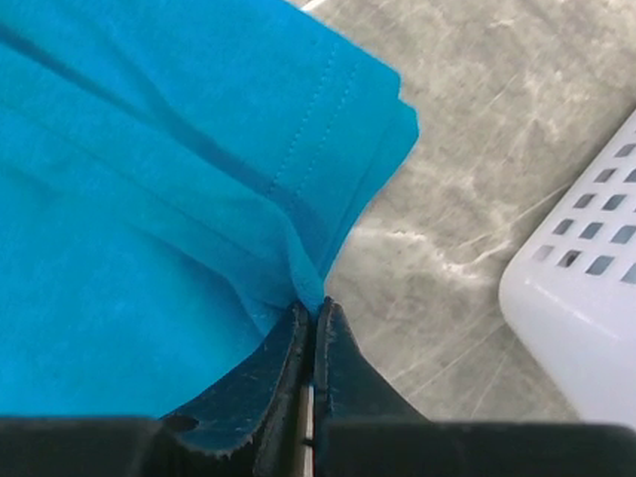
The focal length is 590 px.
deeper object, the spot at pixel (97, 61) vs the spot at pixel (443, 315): spot at pixel (443, 315)
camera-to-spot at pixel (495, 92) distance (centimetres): 18.1
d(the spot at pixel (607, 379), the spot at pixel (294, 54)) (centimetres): 10.8
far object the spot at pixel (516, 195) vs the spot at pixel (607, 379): spot at pixel (516, 195)
